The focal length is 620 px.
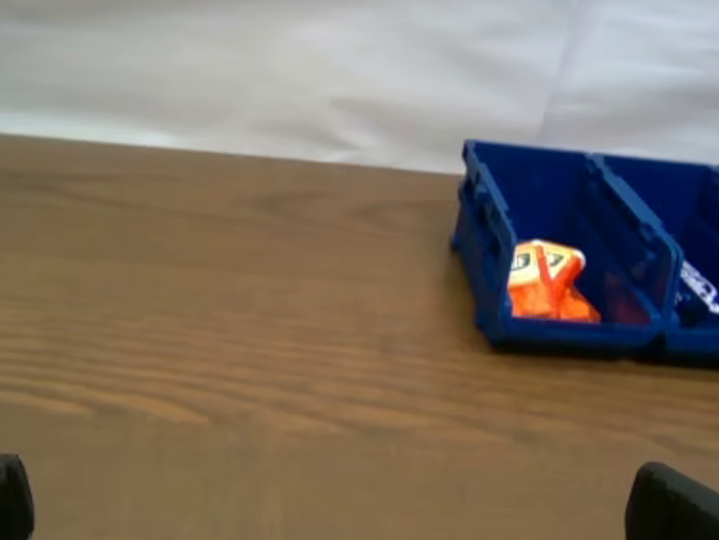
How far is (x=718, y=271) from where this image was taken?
1.522 feet

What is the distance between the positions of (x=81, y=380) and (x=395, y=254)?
0.814 ft

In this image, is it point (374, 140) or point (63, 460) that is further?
point (374, 140)

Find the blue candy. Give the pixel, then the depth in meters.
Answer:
(704, 292), 0.427 meters

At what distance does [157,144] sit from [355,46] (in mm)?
215

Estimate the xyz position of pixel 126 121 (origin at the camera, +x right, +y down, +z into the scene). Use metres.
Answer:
(-0.226, -0.144, 0.585)

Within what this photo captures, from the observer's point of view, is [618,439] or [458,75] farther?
[458,75]

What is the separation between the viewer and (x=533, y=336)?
1.229ft

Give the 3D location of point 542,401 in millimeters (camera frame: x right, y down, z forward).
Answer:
(104, 76, 362)

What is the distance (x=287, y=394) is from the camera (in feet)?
1.11

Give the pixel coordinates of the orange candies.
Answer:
[546,285]

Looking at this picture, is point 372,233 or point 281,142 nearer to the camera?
point 372,233

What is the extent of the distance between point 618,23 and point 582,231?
21.2 centimetres

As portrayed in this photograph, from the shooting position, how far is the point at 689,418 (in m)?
0.37

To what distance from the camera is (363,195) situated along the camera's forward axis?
0.56 metres

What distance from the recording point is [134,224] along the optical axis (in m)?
0.47

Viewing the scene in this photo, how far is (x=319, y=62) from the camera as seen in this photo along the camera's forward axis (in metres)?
0.56

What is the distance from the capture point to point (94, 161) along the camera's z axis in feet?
1.83

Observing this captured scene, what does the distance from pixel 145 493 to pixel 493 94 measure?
0.46 meters
